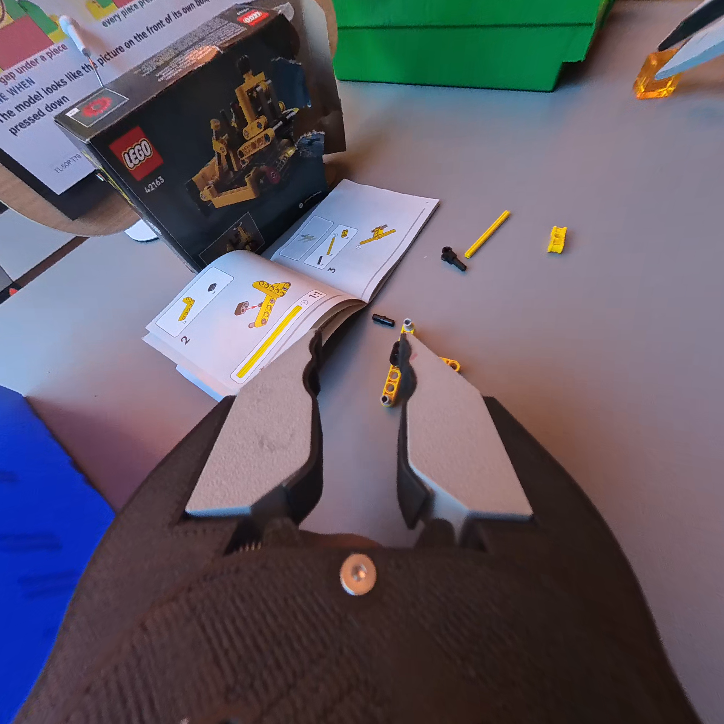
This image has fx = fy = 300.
(1) Now determine: the surface at <481, 270> or the surface at <654, 589>, which is farther from the camera? Return JSON.
Solution: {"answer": "surface at <481, 270>"}
(2) Is the surface at <443, 652> more remote from the camera than the surface at <72, 261>? Return JSON.
Solution: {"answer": false}
(3) whats closer to the camera the surface at <419, 556> or the surface at <639, 220>
Return JSON.
Solution: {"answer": "surface at <419, 556>"}
(4) Estimate how far from the lens the surface at <462, 256> is. Measure in centimetres. A rough figure will do. Return JSON.
Solution: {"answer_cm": 23}
